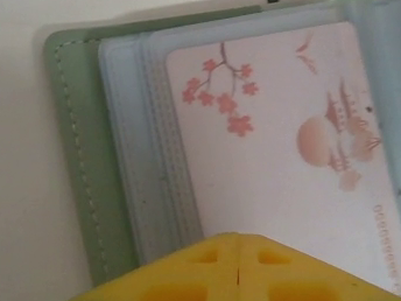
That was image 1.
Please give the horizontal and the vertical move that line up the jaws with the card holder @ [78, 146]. Left 0.038 m, then up 0.012 m
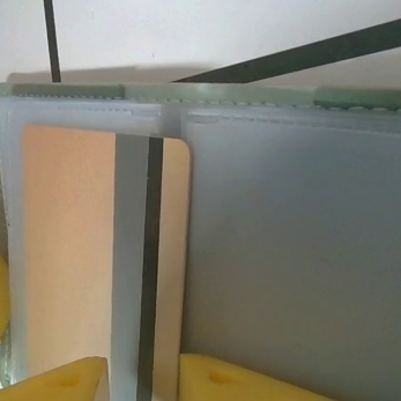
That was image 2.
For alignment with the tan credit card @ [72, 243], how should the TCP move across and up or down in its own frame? Left 0.017 m, then up 0.017 m
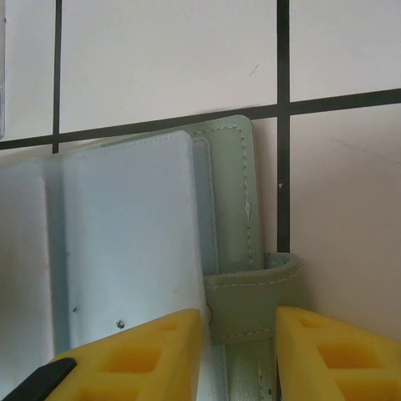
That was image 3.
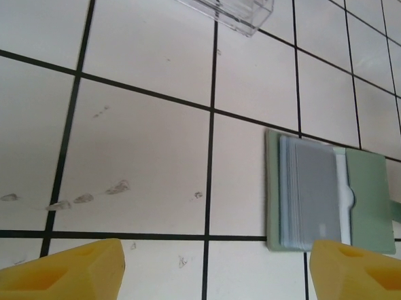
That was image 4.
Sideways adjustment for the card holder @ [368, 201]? Right 0.159 m
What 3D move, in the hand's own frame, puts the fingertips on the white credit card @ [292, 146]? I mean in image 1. Right 0.014 m, then up 0.005 m, then forward 0.033 m
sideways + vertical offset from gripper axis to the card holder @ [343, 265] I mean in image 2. Right 0.029 m, then up 0.035 m
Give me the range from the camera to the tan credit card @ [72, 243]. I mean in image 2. Approximately 0.109 m
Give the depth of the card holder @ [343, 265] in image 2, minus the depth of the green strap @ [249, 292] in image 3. -0.023 m
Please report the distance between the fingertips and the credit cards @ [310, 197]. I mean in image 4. Approximately 0.172 m
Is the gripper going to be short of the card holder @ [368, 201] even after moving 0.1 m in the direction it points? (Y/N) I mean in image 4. Y
